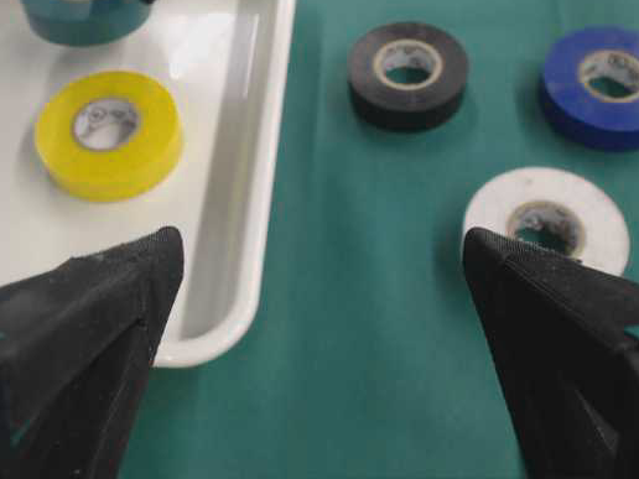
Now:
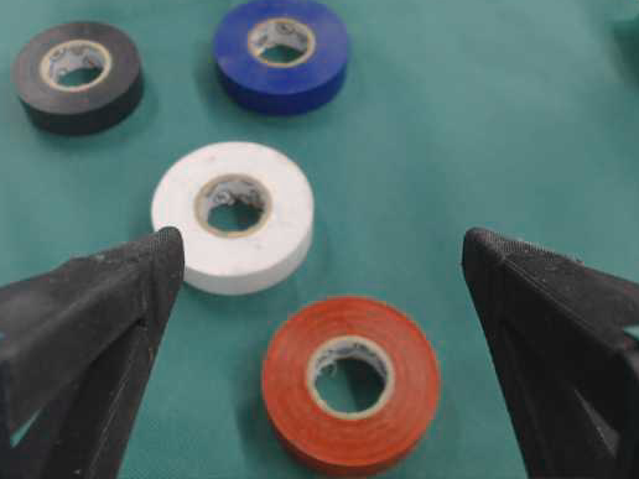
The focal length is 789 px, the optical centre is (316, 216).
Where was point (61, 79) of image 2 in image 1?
[388, 75]
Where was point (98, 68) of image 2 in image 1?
[425, 70]
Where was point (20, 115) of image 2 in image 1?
[345, 102]
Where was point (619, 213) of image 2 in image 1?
out of view
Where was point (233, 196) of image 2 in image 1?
[541, 222]
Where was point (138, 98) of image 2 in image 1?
[456, 106]
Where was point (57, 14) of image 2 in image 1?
[390, 10]
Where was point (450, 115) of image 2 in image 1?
out of view
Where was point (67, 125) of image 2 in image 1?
[390, 121]
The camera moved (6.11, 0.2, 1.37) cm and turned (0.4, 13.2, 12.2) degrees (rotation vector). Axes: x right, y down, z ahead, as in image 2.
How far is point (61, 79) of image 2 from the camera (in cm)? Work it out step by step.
Match in image 1: (388, 75)
Lens distortion: small
Corrected for the turn = (388, 75) rotated by (-0.4, -13.2, -12.2) degrees = (175, 87)
Disparity in x = 175 − 61 = 114 px
Pixels from centre = 175 − 316 = -141 px
Depth = (focal length × move right − pixels from centre × move ahead) / disparity = (789 × 6.11 − (-141) × 1.37) / 114 = (4820.79 − (-193.17)) / 114 = 5013.96 / 114 = 44.0 cm
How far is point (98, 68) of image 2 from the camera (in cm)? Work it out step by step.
Match in image 1: (425, 70)
Lens distortion: small
Corrected for the turn = (425, 70) rotated by (-0.4, -13.2, -12.2) degrees = (211, 75)
Disparity in x = 211 − 98 = 113 px
Pixels from centre = 211 − 316 = -105 px
Depth = (focal length × move right − pixels from centre × move ahead) / disparity = (789 × 6.11 − (-105) × 1.37) / 113 = (4820.79 − (-143.85)) / 113 = 4964.64 / 113 = 43.9 cm
